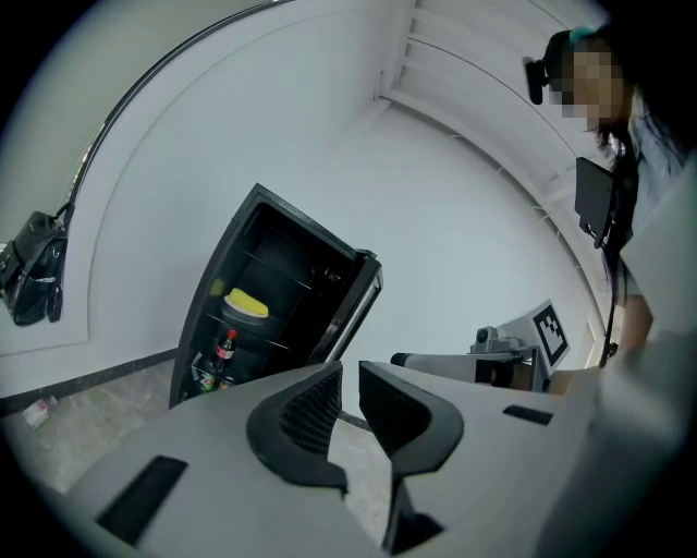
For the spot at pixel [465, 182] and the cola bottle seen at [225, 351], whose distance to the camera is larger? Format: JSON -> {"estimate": "spot at pixel [465, 182]"}
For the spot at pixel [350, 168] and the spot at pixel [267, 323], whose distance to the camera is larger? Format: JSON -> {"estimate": "spot at pixel [350, 168]"}
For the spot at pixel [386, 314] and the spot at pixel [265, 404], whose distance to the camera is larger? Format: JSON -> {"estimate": "spot at pixel [386, 314]"}
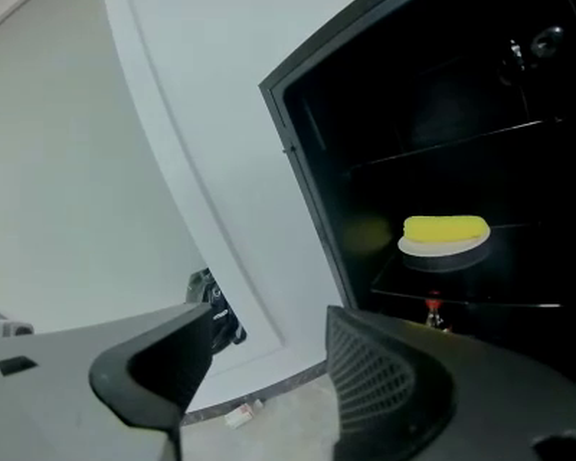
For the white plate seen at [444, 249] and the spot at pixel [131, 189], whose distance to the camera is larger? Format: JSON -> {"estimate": "spot at pixel [131, 189]"}
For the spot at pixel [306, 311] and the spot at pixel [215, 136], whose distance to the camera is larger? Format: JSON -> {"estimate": "spot at pixel [306, 311]"}
